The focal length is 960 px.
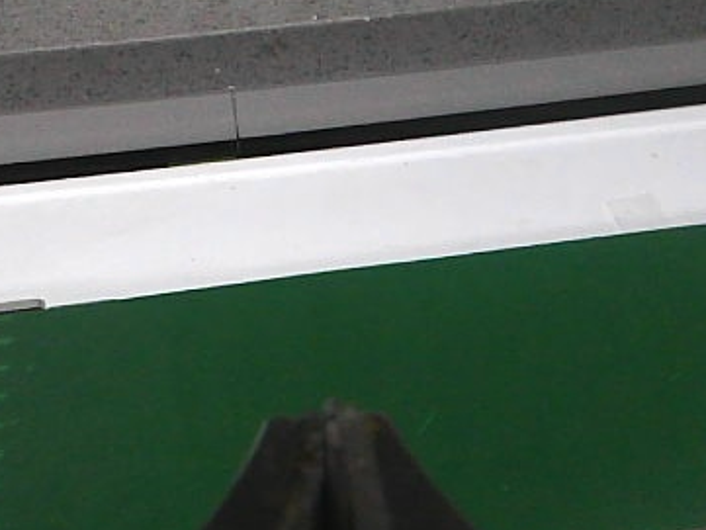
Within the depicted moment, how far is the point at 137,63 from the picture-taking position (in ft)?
1.754

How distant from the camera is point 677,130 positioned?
2.015 feet

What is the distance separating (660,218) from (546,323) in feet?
0.573

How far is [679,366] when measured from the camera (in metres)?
0.405

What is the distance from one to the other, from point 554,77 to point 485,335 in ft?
0.801

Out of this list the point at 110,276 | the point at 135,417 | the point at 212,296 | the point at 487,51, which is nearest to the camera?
the point at 135,417

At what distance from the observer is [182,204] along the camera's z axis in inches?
22.62

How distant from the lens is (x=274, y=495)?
0.311 feet

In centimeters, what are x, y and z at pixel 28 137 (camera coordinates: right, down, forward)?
(-19.6, -7.7, 57.3)

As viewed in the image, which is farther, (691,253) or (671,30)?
(671,30)

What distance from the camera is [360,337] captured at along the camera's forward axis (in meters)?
0.417

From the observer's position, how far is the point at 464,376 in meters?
0.402

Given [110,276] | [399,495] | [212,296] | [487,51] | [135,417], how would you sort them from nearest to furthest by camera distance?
[399,495] < [135,417] < [212,296] < [110,276] < [487,51]

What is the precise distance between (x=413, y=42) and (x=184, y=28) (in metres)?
0.130

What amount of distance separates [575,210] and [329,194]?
0.476 ft

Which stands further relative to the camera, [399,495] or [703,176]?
[703,176]

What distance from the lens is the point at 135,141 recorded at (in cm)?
58.9

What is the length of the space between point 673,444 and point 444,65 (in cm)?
27.8

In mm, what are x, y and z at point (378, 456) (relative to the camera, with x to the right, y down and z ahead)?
(3, 21, 103)

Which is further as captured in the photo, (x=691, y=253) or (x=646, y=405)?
(x=691, y=253)

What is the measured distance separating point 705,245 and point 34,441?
12.15 inches

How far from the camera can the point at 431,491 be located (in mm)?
95

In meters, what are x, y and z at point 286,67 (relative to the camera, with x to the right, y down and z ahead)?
(-0.039, -0.114, 0.553)
